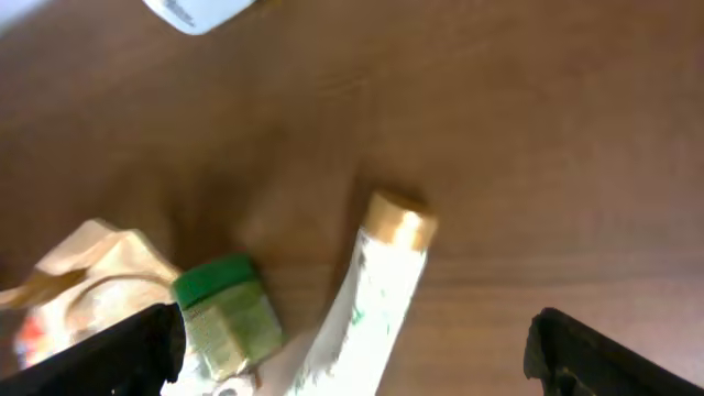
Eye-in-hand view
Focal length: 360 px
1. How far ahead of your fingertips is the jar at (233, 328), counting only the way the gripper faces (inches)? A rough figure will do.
5 inches
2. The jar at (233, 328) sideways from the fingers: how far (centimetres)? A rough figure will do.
left by 8 centimetres
